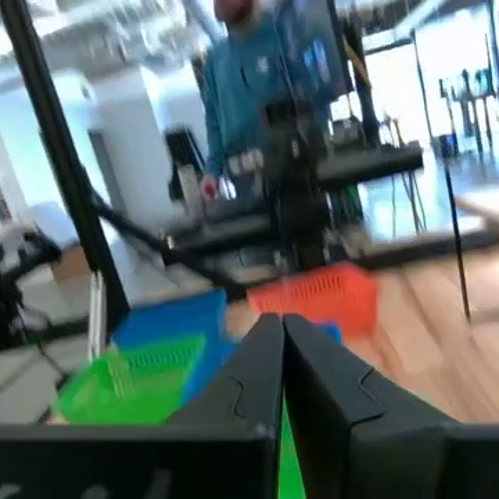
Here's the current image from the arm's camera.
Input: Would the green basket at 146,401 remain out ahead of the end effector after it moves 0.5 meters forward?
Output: no
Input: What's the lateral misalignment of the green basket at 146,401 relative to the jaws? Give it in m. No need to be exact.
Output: 0.11 meters left
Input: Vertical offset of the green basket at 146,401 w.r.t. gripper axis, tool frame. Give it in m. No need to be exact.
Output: 0.24 meters down
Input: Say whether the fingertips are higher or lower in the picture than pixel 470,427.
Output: higher
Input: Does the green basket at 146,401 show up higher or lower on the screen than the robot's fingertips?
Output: lower
